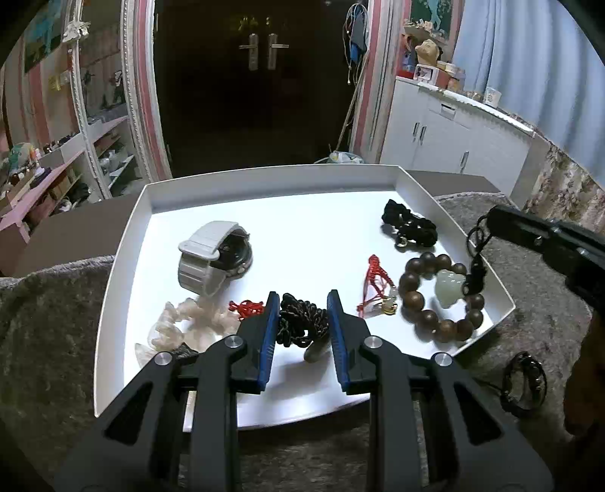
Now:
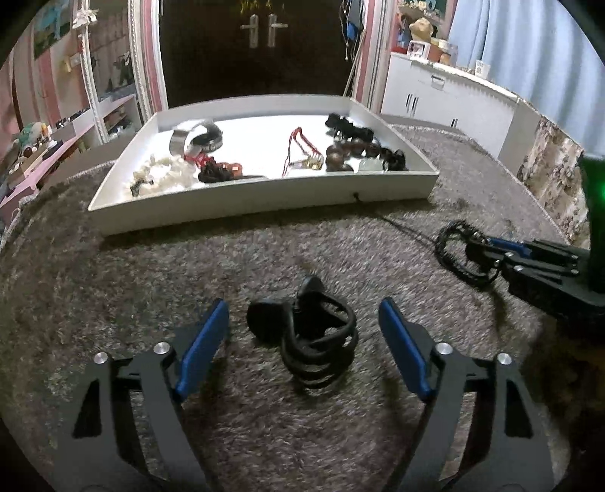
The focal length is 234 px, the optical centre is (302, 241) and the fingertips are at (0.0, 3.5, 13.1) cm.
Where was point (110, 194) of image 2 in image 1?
[110, 362]
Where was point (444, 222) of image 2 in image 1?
[508, 353]
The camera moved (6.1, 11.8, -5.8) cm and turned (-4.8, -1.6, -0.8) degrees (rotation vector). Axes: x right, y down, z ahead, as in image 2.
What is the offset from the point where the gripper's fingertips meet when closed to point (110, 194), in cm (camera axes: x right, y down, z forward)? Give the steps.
In image 1: (110, 362)
Lens distortion: too large to triangulate
Depth ≈ 17.3 cm
Right of the camera ≈ -19.4 cm
Down from the camera ≈ -4.8 cm
From the fingertips = (right, down, depth) - fingertips = (-19.4, -4.8, 17.3) - (0.0, 3.5, 13.1) = (-19.4, -8.3, 4.2) cm
Would closing now pinch that exact spot? no
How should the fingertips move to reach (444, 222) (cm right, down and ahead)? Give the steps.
In image 1: (508, 353)
Lens distortion: too large to triangulate
Depth ≈ 19.7 cm
Right of the camera ≈ 13.9 cm
Down from the camera ≈ -1.8 cm
From the fingertips = (right, down, depth) - fingertips = (13.9, -1.8, 19.7) - (0.0, 3.5, 13.1) = (13.9, -5.3, 6.6) cm
Would closing now pinch that exact spot? no
